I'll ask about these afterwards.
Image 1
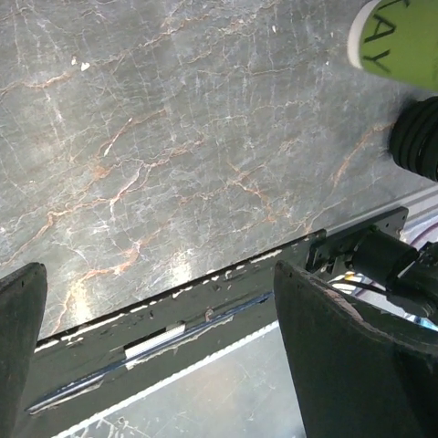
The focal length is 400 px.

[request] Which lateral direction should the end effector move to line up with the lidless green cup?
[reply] Right
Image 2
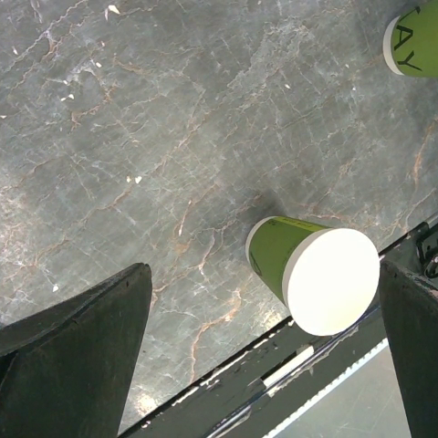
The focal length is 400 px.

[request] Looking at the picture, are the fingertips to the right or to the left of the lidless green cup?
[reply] Left
